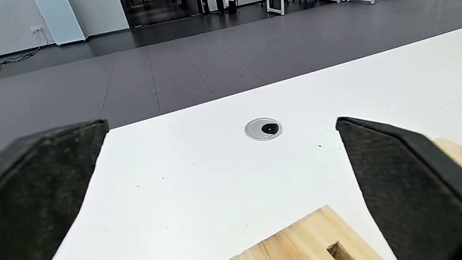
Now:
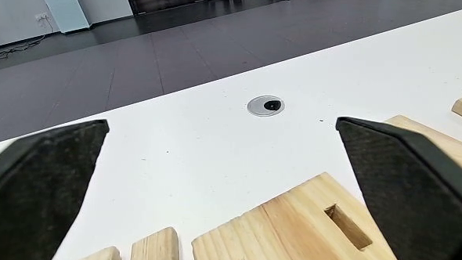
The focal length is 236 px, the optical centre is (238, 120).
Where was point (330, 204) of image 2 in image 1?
[333, 241]
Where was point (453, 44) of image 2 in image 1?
[445, 66]
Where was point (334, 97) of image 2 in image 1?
[331, 120]
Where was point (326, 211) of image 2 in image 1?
[328, 249]
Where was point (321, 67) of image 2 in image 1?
[317, 88]
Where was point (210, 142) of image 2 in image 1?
[207, 167]
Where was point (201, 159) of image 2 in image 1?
[198, 186]
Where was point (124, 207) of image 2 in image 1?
[117, 241]
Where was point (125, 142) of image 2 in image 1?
[120, 167]
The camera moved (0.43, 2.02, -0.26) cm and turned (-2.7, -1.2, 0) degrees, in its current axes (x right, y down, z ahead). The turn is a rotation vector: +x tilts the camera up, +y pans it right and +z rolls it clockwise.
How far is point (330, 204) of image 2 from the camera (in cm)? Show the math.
In image 1: (333, 241)
Lens distortion: small
Corrected for the turn = (333, 241) rotated by (2.7, 1.2, 0) degrees = (337, 228)
Parallax in y = 228 - 204 = 24 px
Pixels from centre = 228 - 120 = 108 px
Depth = (focal length · move down - pixels from centre · move ahead) / parallax = (236 · 2.02 - 108 · (-0.26)) / 24 = (476.72 - (-28.08)) / 24 = 504.8 / 24 = 21.0 cm
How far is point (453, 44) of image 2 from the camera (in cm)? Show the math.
In image 1: (445, 66)
Lens distortion: small
Corrected for the turn = (445, 66) rotated by (2.7, 1.2, 0) degrees = (457, 53)
Parallax in y = 53 - 44 = 9 px, too small to triangulate
Depth ≈ 50.4 cm
